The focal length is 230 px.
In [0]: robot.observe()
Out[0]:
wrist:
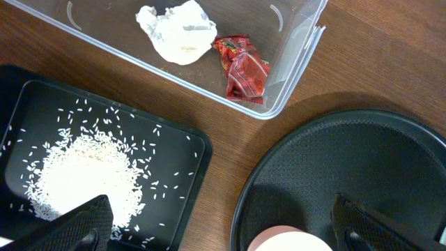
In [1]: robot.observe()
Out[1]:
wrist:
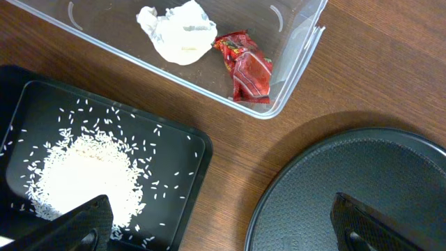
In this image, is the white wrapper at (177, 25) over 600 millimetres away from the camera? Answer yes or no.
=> No.
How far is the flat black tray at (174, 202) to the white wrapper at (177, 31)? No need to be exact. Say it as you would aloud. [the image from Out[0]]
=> Two hundred twenty millimetres.
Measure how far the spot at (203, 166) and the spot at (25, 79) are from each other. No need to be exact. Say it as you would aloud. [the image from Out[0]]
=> Two hundred fifty-six millimetres.
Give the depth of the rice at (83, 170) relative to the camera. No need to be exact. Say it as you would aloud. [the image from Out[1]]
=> Two hundred ninety-five millimetres.
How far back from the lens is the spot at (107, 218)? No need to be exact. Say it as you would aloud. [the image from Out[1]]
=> Ninety-two millimetres.
